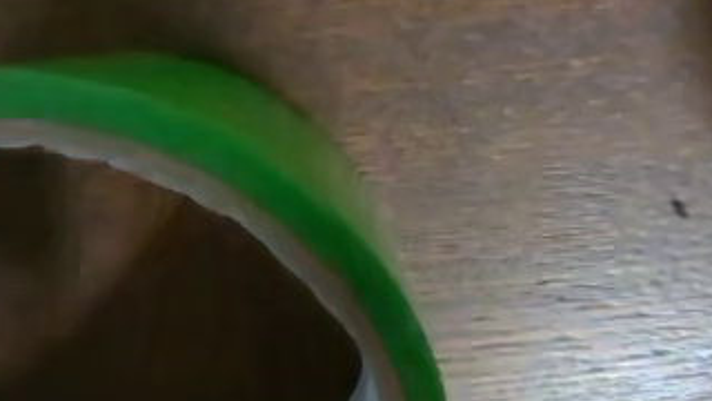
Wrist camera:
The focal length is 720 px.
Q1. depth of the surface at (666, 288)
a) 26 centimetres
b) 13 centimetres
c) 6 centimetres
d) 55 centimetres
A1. b)

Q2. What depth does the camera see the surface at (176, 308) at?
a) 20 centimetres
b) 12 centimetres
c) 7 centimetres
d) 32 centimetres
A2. b)

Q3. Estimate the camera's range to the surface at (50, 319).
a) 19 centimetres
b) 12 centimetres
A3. b)

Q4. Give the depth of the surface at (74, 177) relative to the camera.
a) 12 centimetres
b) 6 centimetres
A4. a)

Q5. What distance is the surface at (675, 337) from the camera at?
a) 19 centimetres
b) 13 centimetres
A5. b)

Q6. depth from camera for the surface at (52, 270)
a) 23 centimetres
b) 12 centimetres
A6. b)

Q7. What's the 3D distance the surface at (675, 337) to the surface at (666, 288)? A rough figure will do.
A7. 1 centimetre

